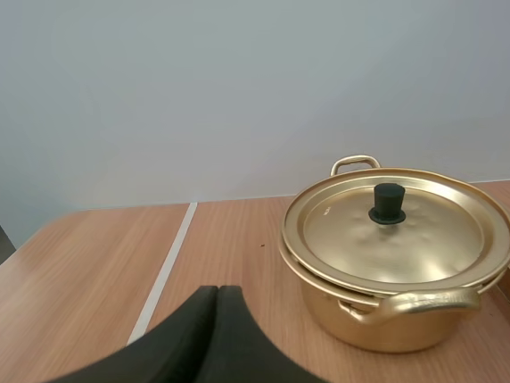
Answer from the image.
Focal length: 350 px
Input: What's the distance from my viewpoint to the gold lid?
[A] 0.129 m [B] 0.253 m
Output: B
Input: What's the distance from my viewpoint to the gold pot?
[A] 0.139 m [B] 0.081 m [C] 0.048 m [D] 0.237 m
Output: D
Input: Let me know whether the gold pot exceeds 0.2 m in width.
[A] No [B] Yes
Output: A
